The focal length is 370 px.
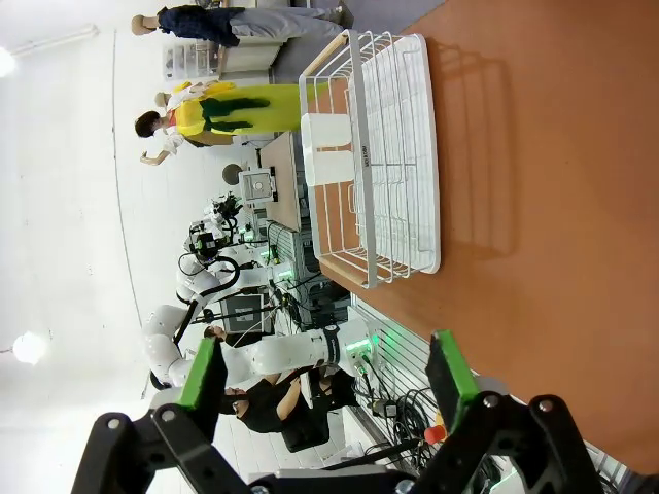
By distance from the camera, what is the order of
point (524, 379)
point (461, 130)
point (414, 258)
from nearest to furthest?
point (524, 379), point (461, 130), point (414, 258)

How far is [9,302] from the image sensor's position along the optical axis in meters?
3.546

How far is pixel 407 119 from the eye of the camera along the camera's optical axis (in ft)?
2.193

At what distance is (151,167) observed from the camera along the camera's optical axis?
13.182 feet

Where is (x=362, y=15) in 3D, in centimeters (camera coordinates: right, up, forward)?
(23.3, 169.3, 226.7)

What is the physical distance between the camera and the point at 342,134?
2.497 ft

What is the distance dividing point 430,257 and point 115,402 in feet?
14.959

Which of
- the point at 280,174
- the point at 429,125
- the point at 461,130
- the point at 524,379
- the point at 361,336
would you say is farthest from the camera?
the point at 280,174

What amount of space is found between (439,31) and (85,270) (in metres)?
4.680

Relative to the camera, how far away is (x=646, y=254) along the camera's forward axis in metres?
0.273

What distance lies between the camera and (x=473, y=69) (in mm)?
475

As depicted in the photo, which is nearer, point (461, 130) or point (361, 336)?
point (461, 130)

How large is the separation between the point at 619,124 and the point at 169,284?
4641mm

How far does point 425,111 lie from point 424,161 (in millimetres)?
89

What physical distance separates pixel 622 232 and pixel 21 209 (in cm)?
526.3

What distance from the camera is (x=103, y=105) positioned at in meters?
3.685

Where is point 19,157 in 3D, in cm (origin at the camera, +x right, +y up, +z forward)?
(-388.8, 120.4, 337.0)

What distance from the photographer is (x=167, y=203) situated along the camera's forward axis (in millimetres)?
4148

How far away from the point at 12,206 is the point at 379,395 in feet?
15.882

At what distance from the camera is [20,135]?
3327mm

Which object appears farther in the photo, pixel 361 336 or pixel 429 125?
pixel 361 336

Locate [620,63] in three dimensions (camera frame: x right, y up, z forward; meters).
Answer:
(0.291, 0.192, 0.255)

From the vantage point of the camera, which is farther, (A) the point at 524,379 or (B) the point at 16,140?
(B) the point at 16,140
